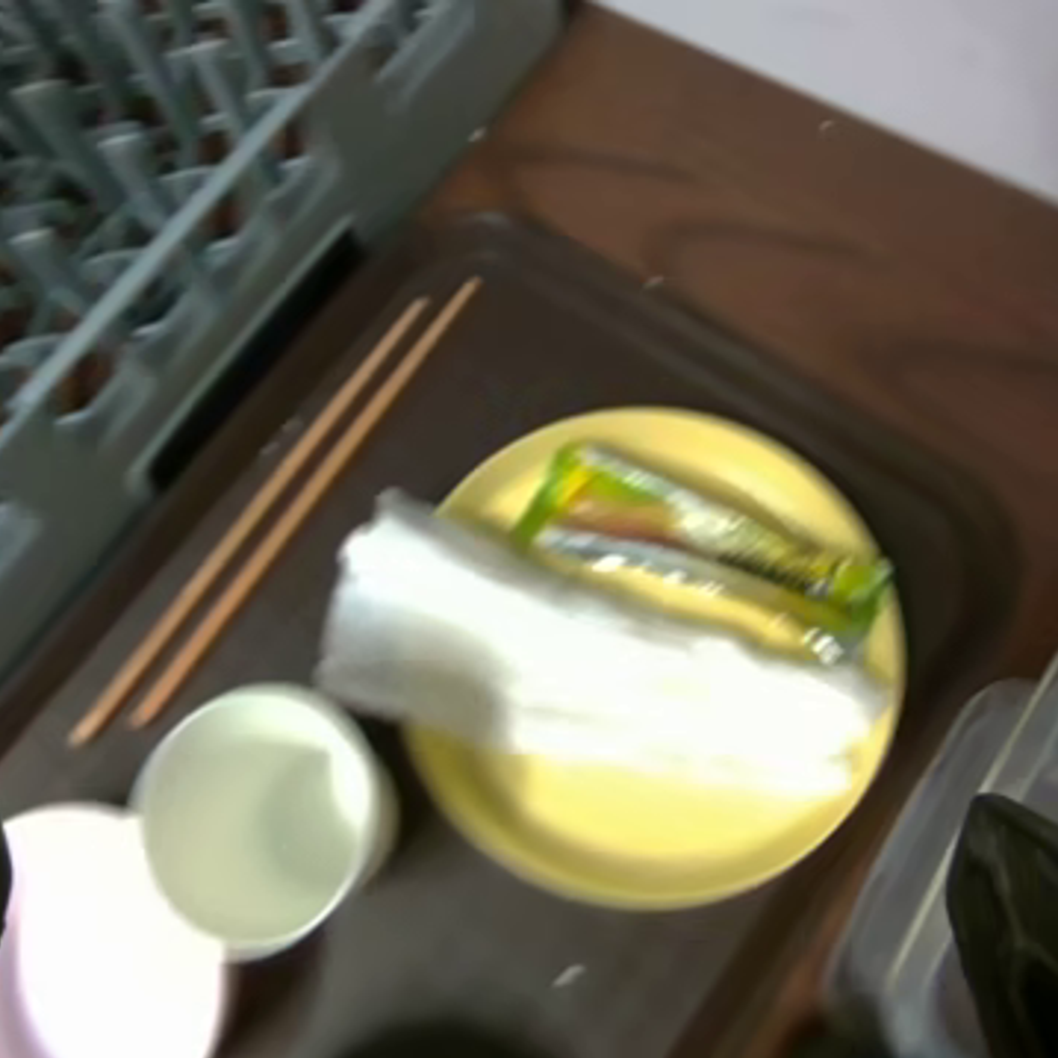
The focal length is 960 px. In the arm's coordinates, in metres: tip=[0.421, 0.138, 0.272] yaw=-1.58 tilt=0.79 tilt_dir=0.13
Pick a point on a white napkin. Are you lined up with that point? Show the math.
White napkin: pixel (490, 649)
Where the gripper would land if lowered straight down: (564, 879)
Error right in the picture ≈ -0.025 m
Error up in the picture ≈ 0.082 m
Picture right, in the arm's axes = (cos(yaw), sin(yaw)) = (cos(-1.58), sin(-1.58)) = (-0.009, -1.000)
Picture up, in the arm's axes = (-sin(yaw), cos(yaw)) = (1.000, -0.009)
Move = error right × picture right + error up × picture up = -0.025 × (-0.009, -1.000) + 0.082 × (1.000, -0.009) = (0.082, 0.024) m
New position = tip + move = (0.421, 0.138) + (0.082, 0.024) = (0.503, 0.162) m
Length of the move = √(0.082² + 0.024²) = 0.085 m
Lined up (within 0.02 m)? 0.085 ≥ 0.02, so no
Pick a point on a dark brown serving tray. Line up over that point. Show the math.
Dark brown serving tray: pixel (452, 944)
Where the gripper would land if lowered straight down: (564, 879)
Error right in the picture ≈ -0.042 m
Error up in the picture ≈ -0.022 m
Picture right, in the arm's axes = (cos(yaw), sin(yaw)) = (cos(-1.58), sin(-1.58)) = (-0.009, -1.000)
Picture up, in the arm's axes = (-sin(yaw), cos(yaw)) = (1.000, -0.009)
Move = error right × picture right + error up × picture up = -0.042 × (-0.009, -1.000) + (-0.022) × (1.000, -0.009) = (-0.022, 0.042) m
New position = tip + move = (0.421, 0.138) + (-0.022, 0.042) = (0.399, 0.180) m
Length of the move = √((-0.022)² + 0.042²) = 0.047 m
Lined up before the move (within 0.02 m)? 0.047 ≥ 0.02, so no
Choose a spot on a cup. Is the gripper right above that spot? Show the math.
Cup: pixel (260, 791)
Where the gripper would land if lowered straight down: (564, 879)
Error right in the picture ≈ -0.102 m
Error up in the picture ≈ 0.028 m
Picture right, in the arm's axes = (cos(yaw), sin(yaw)) = (cos(-1.58), sin(-1.58)) = (-0.009, -1.000)
Picture up, in the arm's axes = (-sin(yaw), cos(yaw)) = (1.000, -0.009)
Move = error right × picture right + error up × picture up = -0.102 × (-0.009, -1.000) + 0.028 × (1.000, -0.009) = (0.029, 0.102) m
New position = tip + move = (0.421, 0.138) + (0.029, 0.102) = (0.450, 0.240) m
Length of the move = √(0.029² + 0.102²) = 0.106 m
Lined up (within 0.02 m)? 0.106 ≥ 0.02, so no
